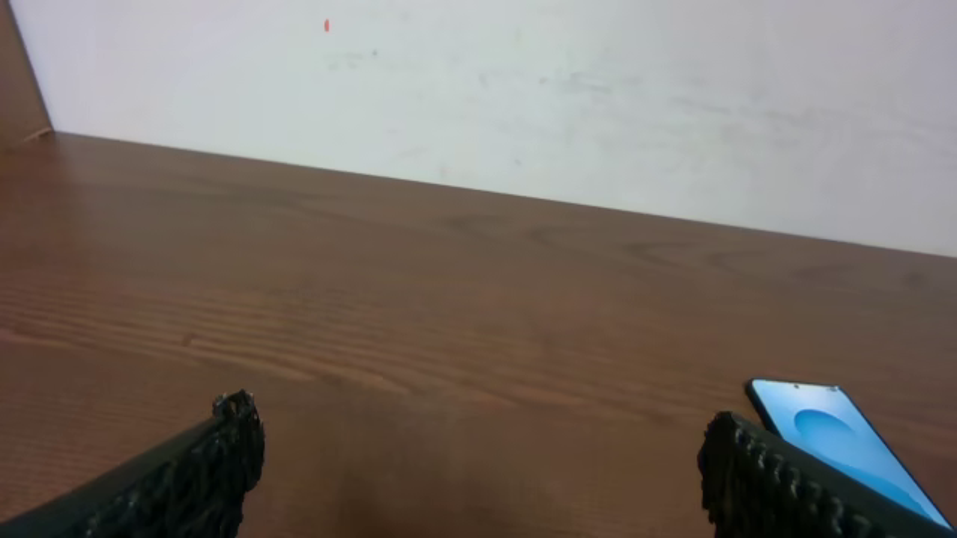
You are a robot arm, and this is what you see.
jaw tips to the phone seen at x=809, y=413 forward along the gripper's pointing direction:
0.19 m
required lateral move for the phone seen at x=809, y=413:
Right
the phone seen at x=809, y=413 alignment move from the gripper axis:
Right: 0.23 m, down: 0.17 m
